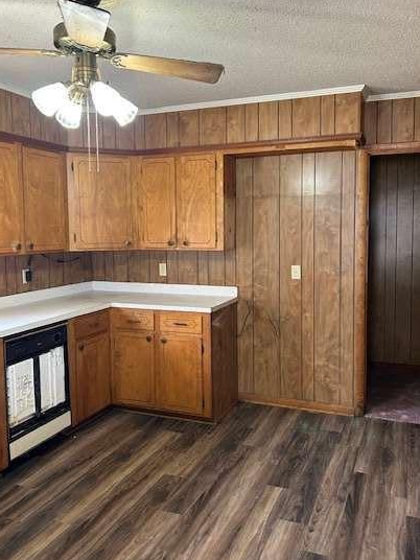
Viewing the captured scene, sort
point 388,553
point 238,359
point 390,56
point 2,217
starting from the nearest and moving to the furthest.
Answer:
point 388,553 < point 390,56 < point 2,217 < point 238,359

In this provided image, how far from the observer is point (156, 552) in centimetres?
231

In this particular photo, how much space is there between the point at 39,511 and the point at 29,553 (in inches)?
13.8

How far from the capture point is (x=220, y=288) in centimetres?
420

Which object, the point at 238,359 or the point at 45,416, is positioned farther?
the point at 238,359

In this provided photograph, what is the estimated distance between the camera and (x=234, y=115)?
3754mm

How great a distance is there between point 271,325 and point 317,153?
146 centimetres

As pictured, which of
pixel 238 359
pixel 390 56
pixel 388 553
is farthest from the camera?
pixel 238 359

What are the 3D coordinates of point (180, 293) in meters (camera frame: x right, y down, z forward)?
(-0.27, 0.12, 4.32)

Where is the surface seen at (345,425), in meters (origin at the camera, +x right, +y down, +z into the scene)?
(1.04, 1.11, 3.71)

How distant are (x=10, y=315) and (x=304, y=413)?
240cm

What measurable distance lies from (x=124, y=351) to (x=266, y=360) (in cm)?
120

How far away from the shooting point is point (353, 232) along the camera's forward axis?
373cm

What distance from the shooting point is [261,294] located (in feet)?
13.4

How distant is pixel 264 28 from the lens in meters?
2.35

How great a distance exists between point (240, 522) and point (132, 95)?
9.74ft

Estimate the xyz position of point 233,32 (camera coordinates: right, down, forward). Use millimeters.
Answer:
(120, -1257, 2405)

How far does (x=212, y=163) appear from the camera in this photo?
12.5ft

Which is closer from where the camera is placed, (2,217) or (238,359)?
(2,217)

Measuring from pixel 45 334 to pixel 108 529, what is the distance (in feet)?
4.24

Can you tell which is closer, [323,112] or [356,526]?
[356,526]

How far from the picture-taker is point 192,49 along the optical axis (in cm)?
263

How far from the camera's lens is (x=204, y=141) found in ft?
12.7
